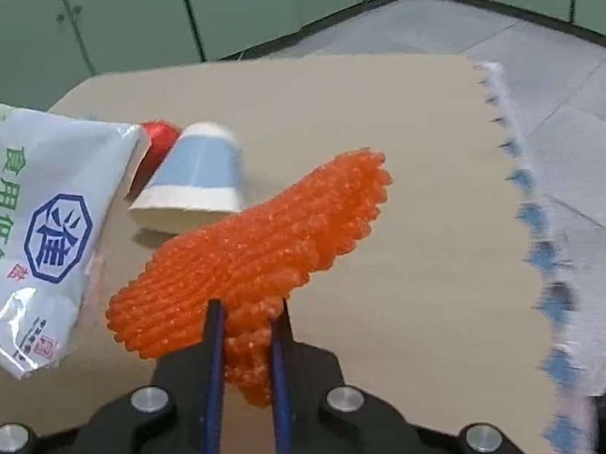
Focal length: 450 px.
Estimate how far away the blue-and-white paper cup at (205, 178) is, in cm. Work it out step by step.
Actual size ~ 8.4 cm
Endpoints: (166, 234), (234, 138)
Size in the image = sqrt((234 - 166)**2 + (234 - 138)**2) = 118 px
Depth = focal length * actual size / size in the image = 450 * 8.4 / 118 = 32.0 cm
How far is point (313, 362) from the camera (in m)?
0.089
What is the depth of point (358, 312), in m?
0.240
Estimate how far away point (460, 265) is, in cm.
24.5
